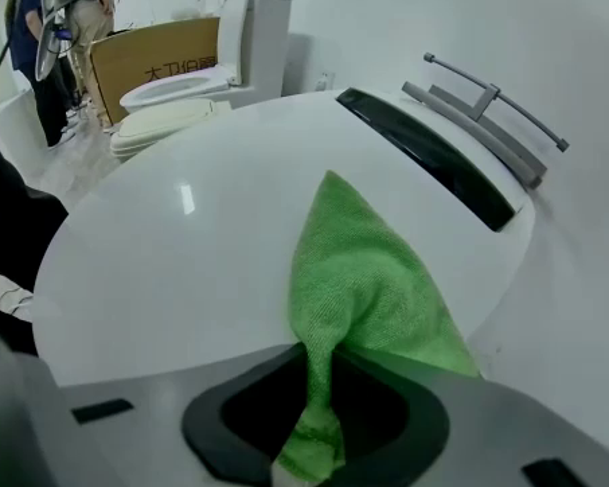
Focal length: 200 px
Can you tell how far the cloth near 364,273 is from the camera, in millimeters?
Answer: 109
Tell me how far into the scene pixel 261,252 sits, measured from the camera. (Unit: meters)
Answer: 0.142
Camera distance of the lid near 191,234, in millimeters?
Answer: 151
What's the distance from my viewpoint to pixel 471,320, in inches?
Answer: 4.3
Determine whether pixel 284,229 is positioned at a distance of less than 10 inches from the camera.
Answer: yep
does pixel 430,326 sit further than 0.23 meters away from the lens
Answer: nope
